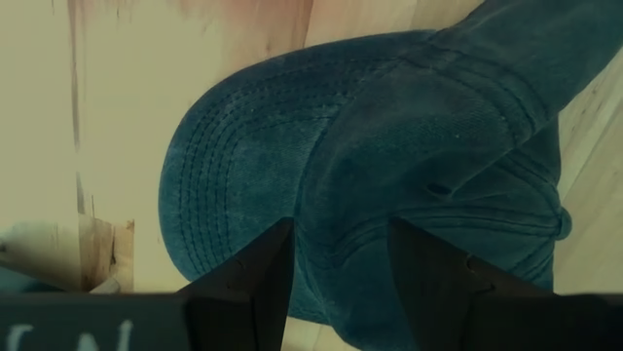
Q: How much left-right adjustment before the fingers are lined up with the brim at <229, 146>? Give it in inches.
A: For the brim at <229, 146>: 2 inches to the left.
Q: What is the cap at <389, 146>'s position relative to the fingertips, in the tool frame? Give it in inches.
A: To get to the cap at <389, 146>: 1 inch to the right, 1 inch up and 1 inch forward.
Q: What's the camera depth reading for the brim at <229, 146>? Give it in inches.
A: Estimated at 6 inches.
